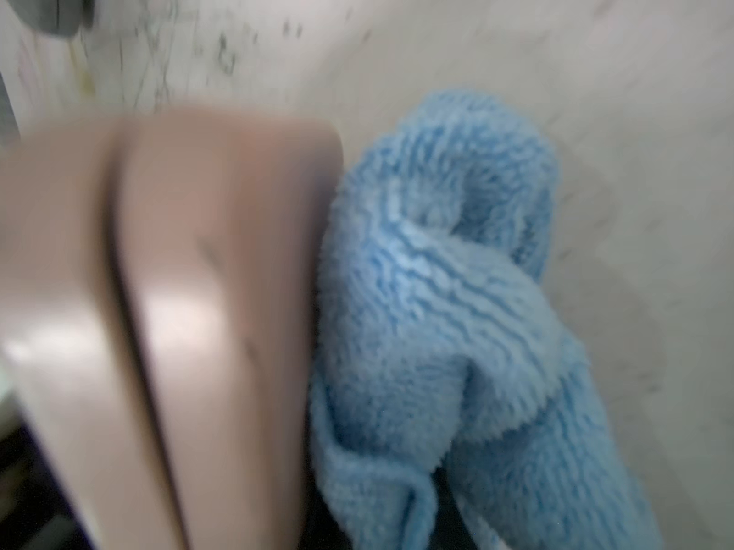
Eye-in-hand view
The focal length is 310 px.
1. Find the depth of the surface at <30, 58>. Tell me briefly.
Looks like 312 millimeters.
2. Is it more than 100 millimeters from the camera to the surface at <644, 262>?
no
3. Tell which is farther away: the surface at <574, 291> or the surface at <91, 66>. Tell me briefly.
the surface at <91, 66>
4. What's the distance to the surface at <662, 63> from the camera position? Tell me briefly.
Looks like 51 millimeters.
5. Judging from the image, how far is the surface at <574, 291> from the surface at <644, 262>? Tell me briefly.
Around 14 millimeters.
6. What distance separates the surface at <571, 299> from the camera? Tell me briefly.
The surface at <571, 299> sits about 69 millimeters away.
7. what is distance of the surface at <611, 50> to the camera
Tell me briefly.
Around 55 millimeters.
